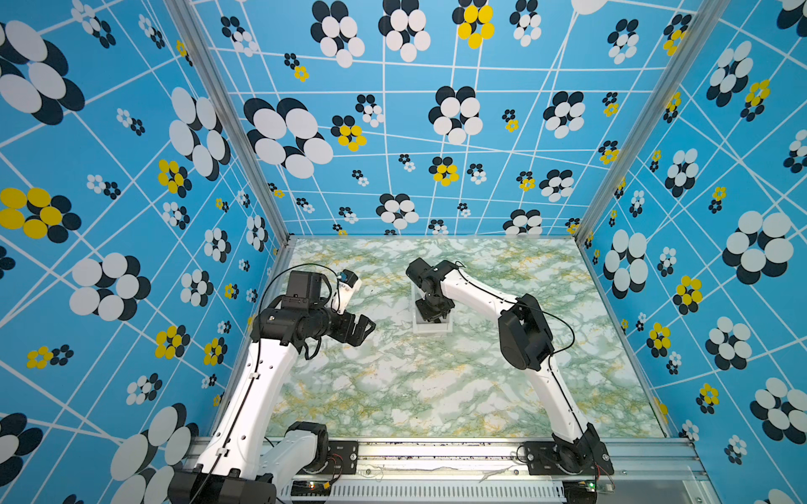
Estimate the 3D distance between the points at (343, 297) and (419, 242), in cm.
59.1
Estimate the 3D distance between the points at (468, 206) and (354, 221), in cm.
44.4
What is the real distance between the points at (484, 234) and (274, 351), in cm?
96.2
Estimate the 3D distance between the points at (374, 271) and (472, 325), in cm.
39.2
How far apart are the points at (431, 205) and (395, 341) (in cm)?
52.1
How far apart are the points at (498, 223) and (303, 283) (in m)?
0.88
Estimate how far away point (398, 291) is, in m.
1.06
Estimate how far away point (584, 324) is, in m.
0.98
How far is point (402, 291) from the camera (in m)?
1.06
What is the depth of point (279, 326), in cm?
49.6
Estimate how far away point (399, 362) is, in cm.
91.1
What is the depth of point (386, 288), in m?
1.07
